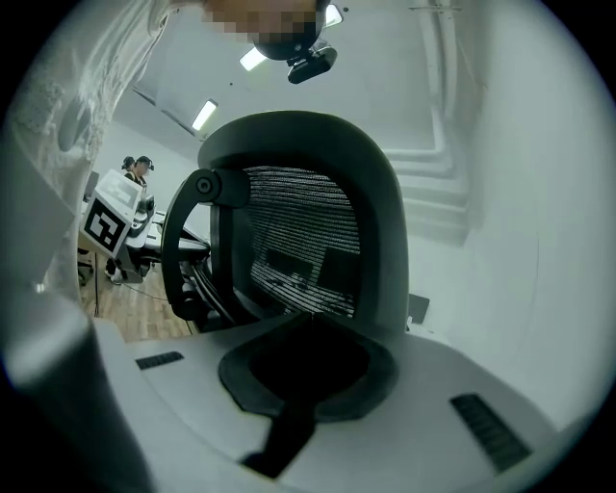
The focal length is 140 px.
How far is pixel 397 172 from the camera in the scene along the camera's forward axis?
3.602 feet
